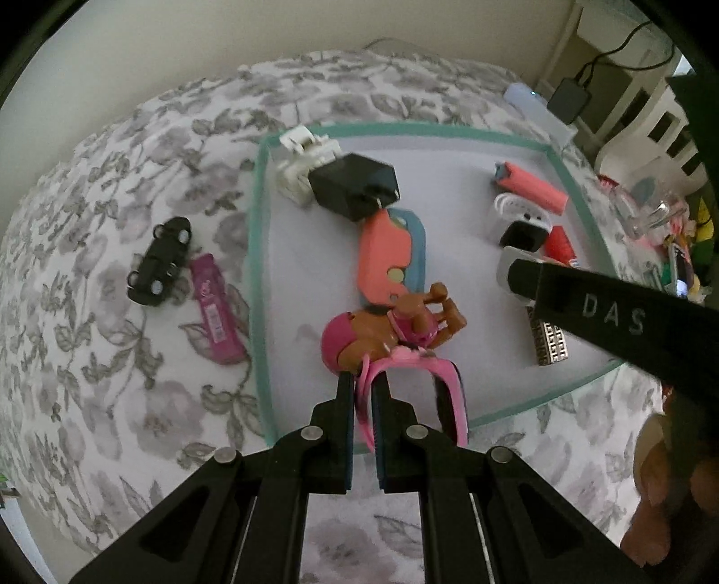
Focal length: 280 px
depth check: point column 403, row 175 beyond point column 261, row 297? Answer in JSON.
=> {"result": true}
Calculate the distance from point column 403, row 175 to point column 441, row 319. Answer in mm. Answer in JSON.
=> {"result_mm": 135}
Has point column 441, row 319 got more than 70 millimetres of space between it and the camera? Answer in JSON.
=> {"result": true}
